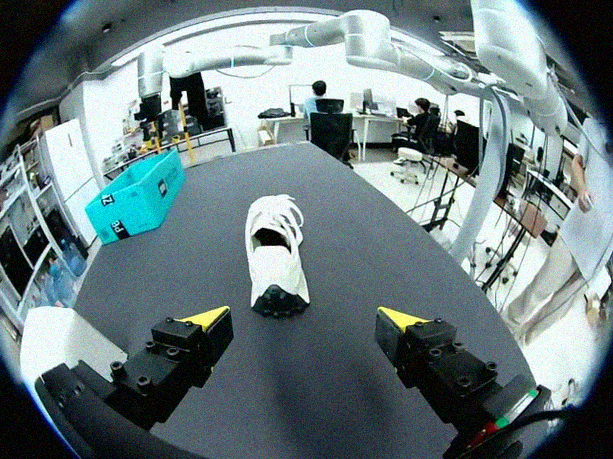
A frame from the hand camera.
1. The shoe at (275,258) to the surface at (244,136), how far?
3.22 meters
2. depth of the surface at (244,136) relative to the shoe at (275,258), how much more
2.63 meters
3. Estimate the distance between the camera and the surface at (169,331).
0.06 meters
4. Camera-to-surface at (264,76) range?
2.36 meters
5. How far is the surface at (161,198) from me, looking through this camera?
0.53 meters
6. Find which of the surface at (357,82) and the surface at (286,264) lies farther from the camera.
The surface at (357,82)
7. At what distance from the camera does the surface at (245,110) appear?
2.62 meters
